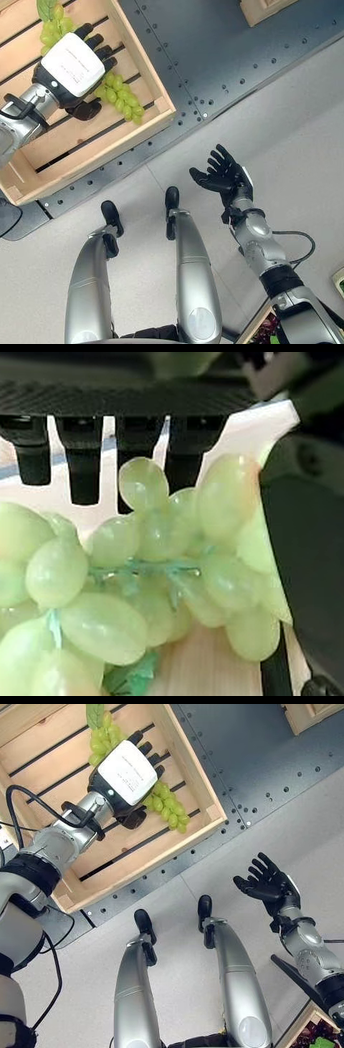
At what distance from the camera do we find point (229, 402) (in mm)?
76

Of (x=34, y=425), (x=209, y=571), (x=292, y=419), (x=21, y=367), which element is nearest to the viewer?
(x=21, y=367)

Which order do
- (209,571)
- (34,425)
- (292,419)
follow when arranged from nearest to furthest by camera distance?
(34,425) < (209,571) < (292,419)

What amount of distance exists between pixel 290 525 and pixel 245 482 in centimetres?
6.1

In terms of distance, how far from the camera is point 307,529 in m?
0.074

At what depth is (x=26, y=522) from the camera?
0.129 m

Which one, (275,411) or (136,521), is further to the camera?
(275,411)

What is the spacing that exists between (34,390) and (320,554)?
2.23 inches

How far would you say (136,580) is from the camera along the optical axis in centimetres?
14.8

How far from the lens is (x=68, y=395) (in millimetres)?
70

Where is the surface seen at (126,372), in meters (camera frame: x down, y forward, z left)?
(-0.022, 0.059, 0.007)

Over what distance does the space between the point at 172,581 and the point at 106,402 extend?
8.9 centimetres

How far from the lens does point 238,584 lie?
0.140 metres

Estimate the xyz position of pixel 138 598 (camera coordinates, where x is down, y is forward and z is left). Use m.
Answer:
(0.027, 0.145, 0.012)

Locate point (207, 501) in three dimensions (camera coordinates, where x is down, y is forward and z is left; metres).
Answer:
(-0.008, 0.143, -0.012)

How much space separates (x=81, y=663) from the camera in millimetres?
120

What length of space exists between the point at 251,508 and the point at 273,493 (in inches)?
2.32

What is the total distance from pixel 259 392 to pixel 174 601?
0.100 meters

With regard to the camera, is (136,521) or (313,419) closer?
(313,419)

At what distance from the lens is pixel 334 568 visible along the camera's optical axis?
0.074 m

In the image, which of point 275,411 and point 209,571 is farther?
point 275,411

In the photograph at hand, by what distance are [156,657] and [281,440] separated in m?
0.116

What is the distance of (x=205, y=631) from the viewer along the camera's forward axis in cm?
16.6
